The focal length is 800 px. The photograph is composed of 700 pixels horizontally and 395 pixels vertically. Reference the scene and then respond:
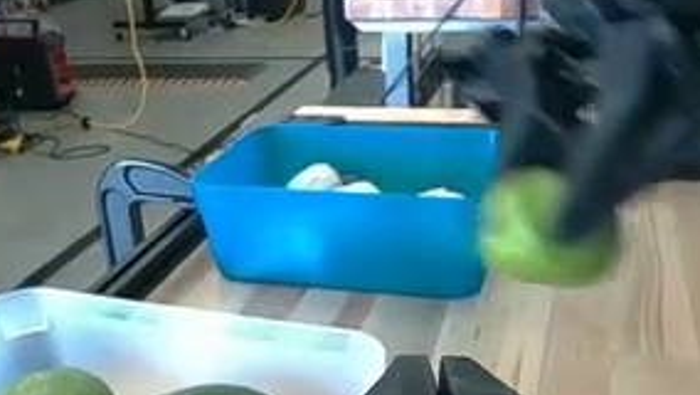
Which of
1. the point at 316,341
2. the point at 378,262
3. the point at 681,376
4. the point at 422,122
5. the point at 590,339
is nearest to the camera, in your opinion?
the point at 316,341

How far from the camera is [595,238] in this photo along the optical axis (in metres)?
0.289

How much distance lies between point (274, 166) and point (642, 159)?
0.350m

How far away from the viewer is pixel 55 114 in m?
4.311

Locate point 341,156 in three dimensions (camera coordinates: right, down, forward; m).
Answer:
(-0.006, -0.028, 0.579)

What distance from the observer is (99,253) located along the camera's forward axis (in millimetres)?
2686

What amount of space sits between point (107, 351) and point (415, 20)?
1.456 metres

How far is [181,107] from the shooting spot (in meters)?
4.138

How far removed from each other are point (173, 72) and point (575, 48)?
473.6 centimetres

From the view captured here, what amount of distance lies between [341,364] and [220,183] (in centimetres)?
23.9

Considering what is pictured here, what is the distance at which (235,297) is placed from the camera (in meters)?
0.488

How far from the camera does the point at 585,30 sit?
1.027 feet

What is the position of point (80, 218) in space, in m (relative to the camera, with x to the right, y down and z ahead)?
(-1.001, 0.081, 2.988)

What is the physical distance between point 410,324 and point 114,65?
5.128 metres

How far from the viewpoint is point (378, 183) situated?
571 mm

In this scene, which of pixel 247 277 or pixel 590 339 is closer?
pixel 590 339

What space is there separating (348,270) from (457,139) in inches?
5.16

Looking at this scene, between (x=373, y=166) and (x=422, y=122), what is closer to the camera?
(x=373, y=166)

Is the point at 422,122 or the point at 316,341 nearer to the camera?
the point at 316,341

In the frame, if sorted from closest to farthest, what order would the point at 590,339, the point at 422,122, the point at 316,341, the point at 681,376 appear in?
the point at 316,341
the point at 681,376
the point at 590,339
the point at 422,122

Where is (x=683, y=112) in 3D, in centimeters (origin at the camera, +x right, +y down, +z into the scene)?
(11.7, -3.0, 27.9)

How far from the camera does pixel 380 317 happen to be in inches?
17.88

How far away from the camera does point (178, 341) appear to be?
0.339 meters
